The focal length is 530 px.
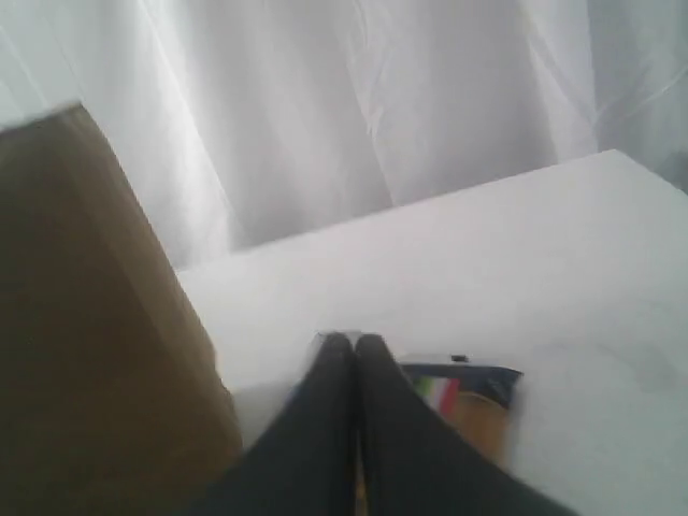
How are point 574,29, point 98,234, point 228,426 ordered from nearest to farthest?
point 98,234 → point 228,426 → point 574,29

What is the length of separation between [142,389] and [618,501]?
0.269m

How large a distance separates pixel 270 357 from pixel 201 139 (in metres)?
0.406

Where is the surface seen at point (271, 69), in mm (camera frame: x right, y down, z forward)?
(-99, -232, 742)

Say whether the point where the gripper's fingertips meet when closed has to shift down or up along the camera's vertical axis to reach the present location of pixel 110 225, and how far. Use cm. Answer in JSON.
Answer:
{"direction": "up", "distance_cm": 3.9}

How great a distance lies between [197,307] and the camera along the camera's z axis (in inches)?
27.08

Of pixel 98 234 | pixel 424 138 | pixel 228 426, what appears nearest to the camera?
pixel 98 234

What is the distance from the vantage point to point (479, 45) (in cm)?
70.5

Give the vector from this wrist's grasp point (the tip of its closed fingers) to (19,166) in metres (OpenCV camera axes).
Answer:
(-0.156, -0.067, 0.136)

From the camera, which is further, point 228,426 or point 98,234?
point 228,426

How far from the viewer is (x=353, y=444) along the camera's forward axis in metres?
0.094

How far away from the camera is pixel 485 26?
69.3 centimetres

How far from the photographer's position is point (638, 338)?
1.251 feet

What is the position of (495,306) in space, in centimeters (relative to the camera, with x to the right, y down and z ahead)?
(13.5, 6.3, 47.1)

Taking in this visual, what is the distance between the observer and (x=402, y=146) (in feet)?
2.558

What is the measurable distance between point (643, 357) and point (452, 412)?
0.138 m

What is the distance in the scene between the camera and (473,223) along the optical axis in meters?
0.632

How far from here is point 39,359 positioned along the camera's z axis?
291 millimetres

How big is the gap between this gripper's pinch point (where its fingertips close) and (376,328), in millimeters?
389

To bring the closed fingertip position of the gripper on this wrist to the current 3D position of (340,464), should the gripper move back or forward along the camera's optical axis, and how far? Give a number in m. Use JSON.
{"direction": "back", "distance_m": 0.050}

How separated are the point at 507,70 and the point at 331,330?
1.425 ft

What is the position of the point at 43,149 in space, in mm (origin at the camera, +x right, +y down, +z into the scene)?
(-144, -41, 257)

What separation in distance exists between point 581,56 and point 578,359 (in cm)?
46.7

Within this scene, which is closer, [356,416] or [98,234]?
[356,416]

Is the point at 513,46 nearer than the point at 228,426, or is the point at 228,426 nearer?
the point at 228,426

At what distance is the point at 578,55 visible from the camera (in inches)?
27.24

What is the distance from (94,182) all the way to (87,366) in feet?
0.339
